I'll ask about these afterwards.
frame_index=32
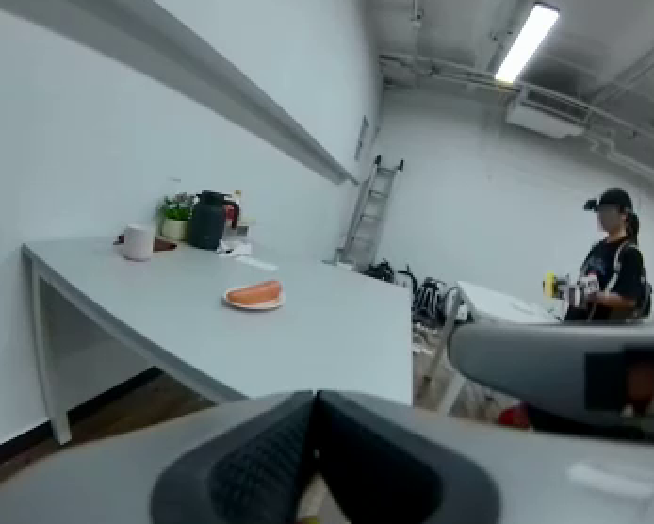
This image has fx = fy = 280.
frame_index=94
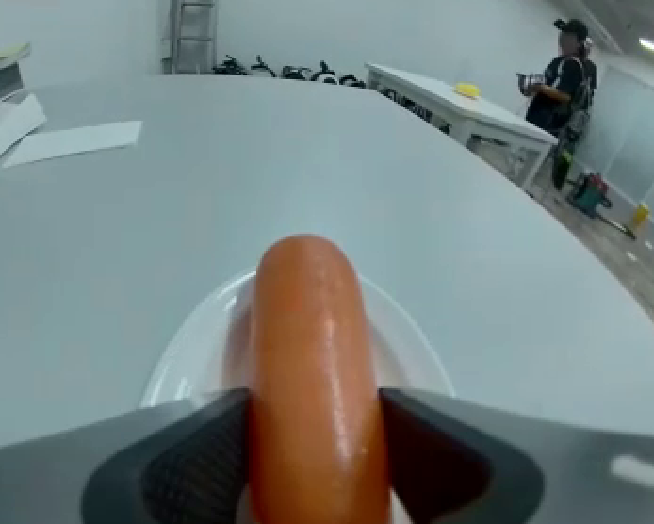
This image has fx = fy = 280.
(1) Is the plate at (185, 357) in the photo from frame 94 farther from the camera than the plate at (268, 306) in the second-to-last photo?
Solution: no
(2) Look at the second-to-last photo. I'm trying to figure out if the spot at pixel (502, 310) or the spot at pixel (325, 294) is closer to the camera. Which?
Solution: the spot at pixel (325, 294)
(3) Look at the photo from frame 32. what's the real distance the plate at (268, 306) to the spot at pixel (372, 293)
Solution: 19.1 inches
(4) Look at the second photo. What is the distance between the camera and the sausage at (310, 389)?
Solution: 3.2 inches
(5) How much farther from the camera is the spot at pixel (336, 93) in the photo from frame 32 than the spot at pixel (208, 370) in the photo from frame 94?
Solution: 74.5 inches
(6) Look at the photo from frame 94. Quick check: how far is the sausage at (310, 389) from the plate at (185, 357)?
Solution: 2.1 inches
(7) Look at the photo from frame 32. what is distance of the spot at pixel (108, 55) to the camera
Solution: 22.7 inches
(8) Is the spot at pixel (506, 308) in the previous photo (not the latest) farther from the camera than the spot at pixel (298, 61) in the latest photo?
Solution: no
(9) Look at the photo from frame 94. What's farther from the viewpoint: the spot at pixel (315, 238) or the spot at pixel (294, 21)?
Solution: the spot at pixel (294, 21)
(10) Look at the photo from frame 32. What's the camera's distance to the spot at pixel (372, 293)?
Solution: 40.3 inches
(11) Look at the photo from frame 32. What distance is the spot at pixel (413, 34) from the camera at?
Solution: 92.7 inches
